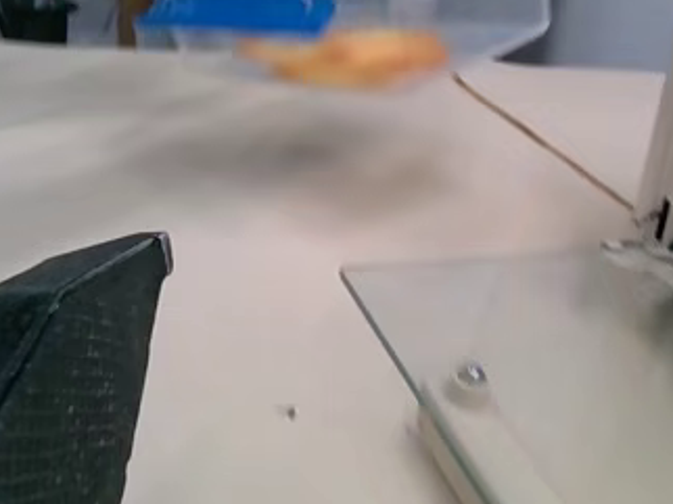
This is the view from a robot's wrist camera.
Q: As seen in the photo, which lies farther from the camera: pixel 450,47 or pixel 458,500? Reply in plain English.
A: Pixel 450,47, it's more distant.
Q: Need to know the nearer one: pixel 32,335 or pixel 258,410. Reply in plain English.
A: Pixel 32,335 is closer to the camera.
Q: Depth reading at pixel 151,264? Reply in plain English.
A: Close to 100 millimetres.
Q: I need the actual distance from pixel 458,500 to pixel 151,264, not the on-screen one. Reply in plain English.
A: That's roughly 177 millimetres.
Q: Give the depth of pixel 95,310 relative to the camera. Reply in plain English.
A: 83 millimetres from the camera.
